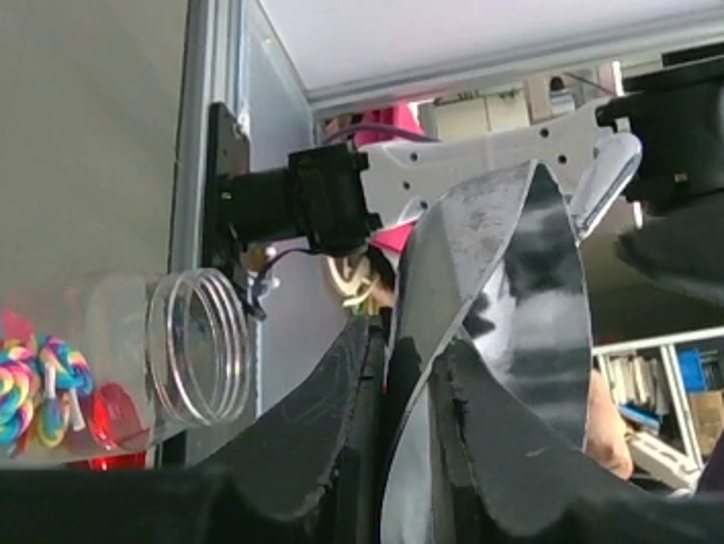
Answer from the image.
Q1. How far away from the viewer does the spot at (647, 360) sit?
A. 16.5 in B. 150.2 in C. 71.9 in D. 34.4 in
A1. B

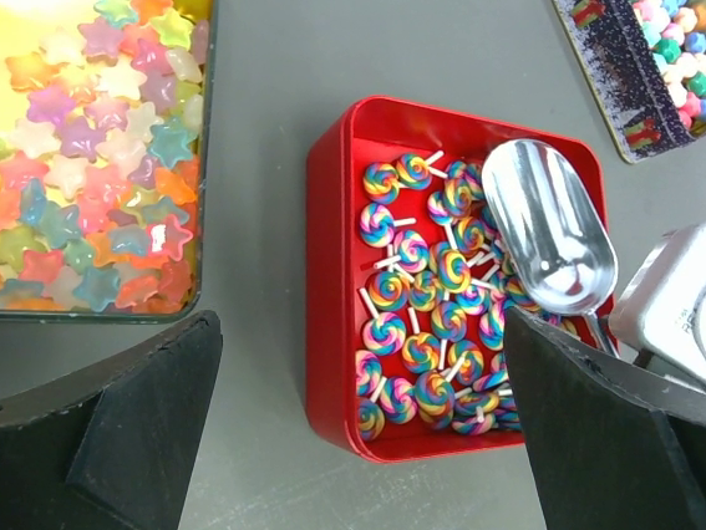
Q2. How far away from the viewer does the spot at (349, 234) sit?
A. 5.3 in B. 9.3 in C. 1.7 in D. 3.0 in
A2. B

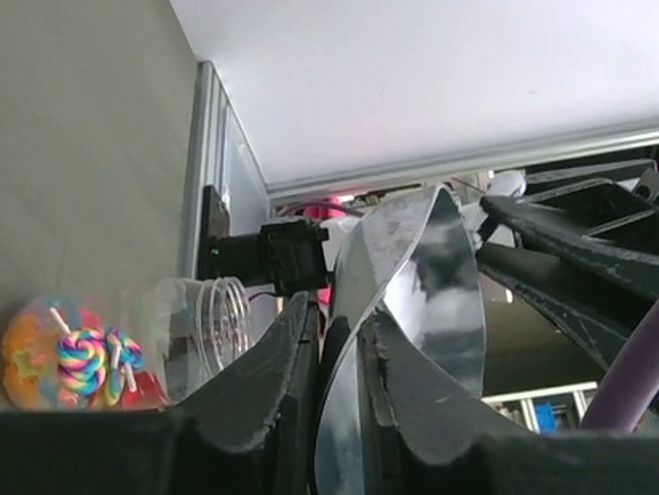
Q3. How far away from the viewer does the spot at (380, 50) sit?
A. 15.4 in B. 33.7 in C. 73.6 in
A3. B

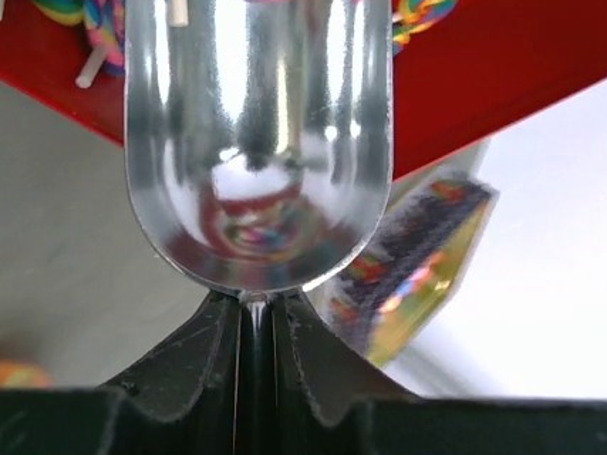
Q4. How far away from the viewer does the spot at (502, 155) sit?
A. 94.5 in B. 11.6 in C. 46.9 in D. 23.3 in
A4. D

